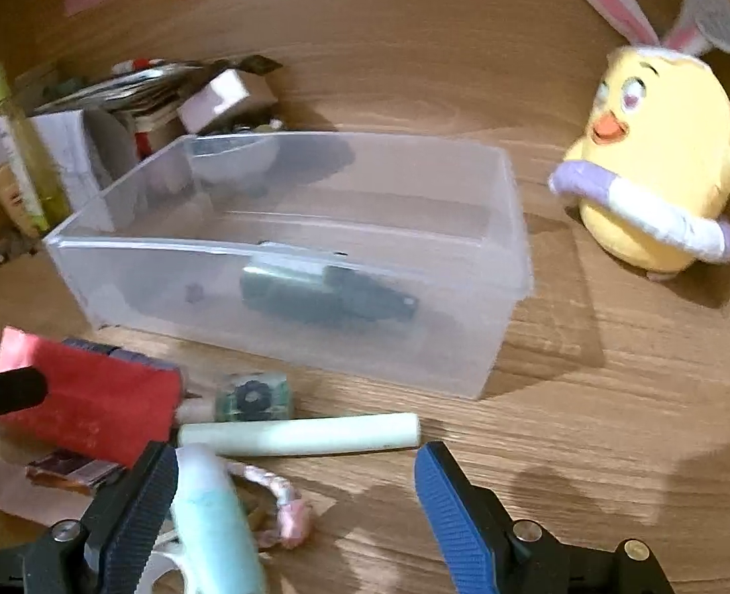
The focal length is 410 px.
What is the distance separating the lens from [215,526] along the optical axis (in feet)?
0.38

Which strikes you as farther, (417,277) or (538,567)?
(417,277)

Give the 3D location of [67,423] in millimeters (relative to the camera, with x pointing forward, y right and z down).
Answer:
(161, -151, 62)

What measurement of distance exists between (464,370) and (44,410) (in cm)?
21.6

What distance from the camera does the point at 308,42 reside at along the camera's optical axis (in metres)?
0.35

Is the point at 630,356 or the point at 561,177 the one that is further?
the point at 561,177

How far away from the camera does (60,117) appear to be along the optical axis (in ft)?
0.88

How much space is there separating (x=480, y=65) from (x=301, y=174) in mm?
205

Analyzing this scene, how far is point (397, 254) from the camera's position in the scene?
11.52 inches

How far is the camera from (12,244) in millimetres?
345

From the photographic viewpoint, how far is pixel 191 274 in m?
0.18

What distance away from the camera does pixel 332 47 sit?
35.1cm

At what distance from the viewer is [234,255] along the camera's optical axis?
6.65 inches

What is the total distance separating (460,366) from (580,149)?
11.20 inches

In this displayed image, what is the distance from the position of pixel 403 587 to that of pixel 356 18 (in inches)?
16.78

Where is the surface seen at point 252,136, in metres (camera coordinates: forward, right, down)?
(0.295, -0.082, -0.127)

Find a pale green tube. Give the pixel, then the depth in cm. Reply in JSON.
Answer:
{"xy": [301, 433], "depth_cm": 16.9}

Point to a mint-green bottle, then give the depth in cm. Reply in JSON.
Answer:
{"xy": [218, 536], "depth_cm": 11.3}

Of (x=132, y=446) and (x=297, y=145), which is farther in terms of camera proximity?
(x=297, y=145)
